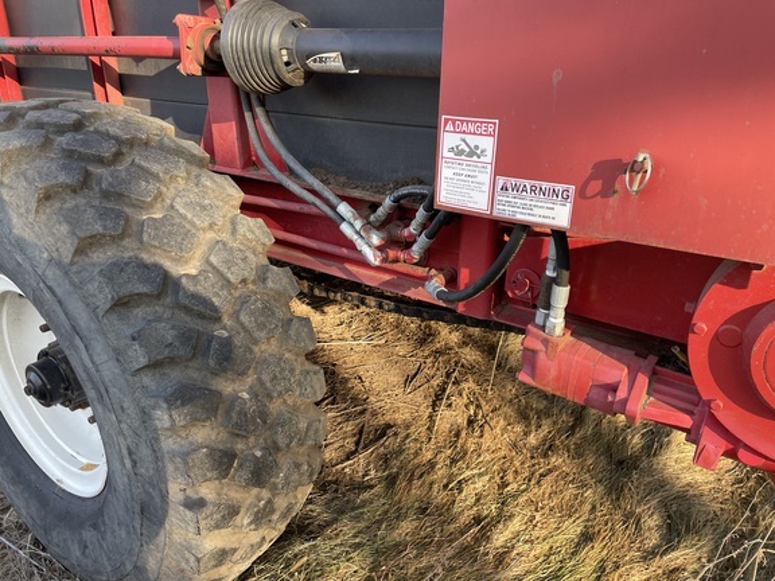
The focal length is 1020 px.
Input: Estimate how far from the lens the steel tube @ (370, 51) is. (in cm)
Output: 185.3 cm.
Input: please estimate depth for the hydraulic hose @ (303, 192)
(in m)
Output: 2.030 m.
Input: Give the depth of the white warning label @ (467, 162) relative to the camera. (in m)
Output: 1.717 m.
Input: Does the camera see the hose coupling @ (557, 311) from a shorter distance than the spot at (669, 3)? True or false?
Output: False.
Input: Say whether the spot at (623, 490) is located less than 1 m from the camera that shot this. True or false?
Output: False.
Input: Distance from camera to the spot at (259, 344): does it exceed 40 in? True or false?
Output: True.
